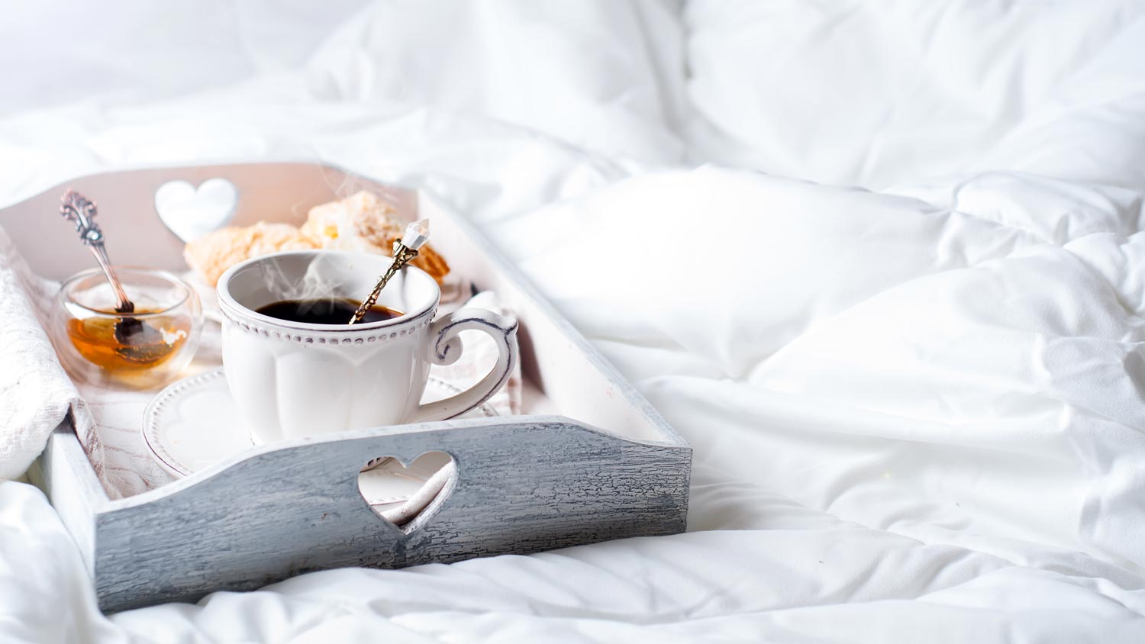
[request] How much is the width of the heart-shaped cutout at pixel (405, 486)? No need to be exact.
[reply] ~0.04 m
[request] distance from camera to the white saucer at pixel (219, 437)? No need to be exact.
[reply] ~0.69 m
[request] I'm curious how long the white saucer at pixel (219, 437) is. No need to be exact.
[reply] ~0.14 m
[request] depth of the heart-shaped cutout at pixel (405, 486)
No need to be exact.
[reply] ~0.66 m
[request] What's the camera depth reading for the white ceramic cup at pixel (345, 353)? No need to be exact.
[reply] ~0.64 m
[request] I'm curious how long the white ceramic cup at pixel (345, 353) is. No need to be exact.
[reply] ~0.13 m
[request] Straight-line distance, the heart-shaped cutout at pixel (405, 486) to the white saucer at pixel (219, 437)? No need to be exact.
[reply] ~0.10 m
